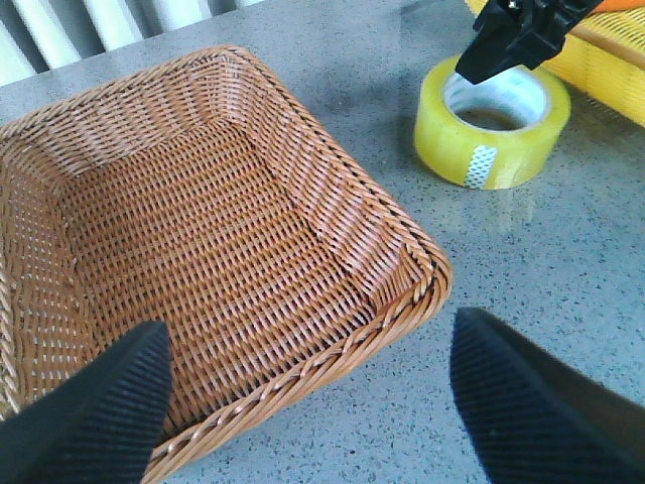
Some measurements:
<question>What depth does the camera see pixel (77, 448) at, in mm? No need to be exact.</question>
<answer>Roughly 72 mm from the viewpoint.</answer>
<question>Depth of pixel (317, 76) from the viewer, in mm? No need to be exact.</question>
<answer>About 542 mm from the camera.</answer>
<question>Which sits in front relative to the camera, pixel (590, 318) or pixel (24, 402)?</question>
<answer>It looks like pixel (24, 402) is nearer.</answer>
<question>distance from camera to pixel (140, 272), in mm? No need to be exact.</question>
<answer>Approximately 363 mm.</answer>
